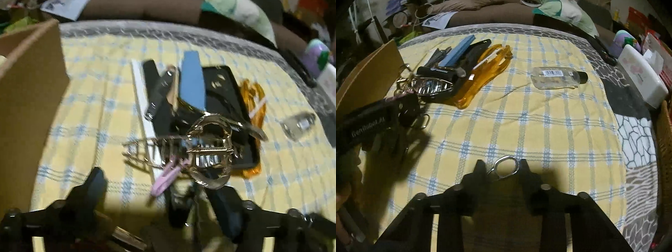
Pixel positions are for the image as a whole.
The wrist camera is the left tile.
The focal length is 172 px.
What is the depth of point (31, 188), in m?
0.11
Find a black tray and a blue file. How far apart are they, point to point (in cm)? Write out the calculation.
Black tray: at (227, 102), depth ≈ 18.0 cm
Blue file: at (192, 82), depth ≈ 19.1 cm
Offset across the image ≈ 4.5 cm
Depth offset = 19.1 - 18.0 = 1.1 cm
Straight-line distance = √(offset across the image² + depth offset²) = √(4.5² + 1.1²) = 4.6 cm
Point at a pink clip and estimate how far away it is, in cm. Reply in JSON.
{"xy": [164, 184], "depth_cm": 12.3}
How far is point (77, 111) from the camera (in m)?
0.17
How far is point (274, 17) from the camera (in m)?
0.93
